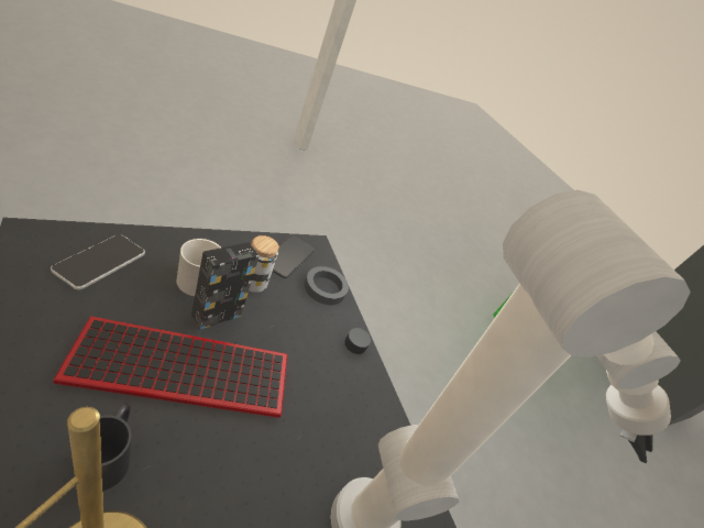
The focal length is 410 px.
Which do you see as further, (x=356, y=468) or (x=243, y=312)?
(x=243, y=312)

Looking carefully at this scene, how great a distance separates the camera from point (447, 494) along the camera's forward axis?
1.609 feet

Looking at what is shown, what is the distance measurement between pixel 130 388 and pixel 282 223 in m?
1.780

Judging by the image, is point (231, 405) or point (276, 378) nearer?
point (231, 405)

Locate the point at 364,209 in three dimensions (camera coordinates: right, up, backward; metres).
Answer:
(0.087, 0.375, -2.841)

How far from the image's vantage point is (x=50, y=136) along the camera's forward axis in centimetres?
220.9

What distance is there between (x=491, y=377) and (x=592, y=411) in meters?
2.265

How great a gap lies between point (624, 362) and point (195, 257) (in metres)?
0.788

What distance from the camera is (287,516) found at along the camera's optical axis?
0.626 meters

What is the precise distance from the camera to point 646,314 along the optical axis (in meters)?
0.267

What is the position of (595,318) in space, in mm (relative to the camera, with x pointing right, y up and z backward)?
(153, -34, -259)

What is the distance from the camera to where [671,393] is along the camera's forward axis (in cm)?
223.2

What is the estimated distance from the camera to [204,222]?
7.079 ft

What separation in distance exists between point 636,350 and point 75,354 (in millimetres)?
793

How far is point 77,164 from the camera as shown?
83.91 inches

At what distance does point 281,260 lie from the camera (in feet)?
3.359

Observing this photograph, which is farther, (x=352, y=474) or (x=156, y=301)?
(x=156, y=301)
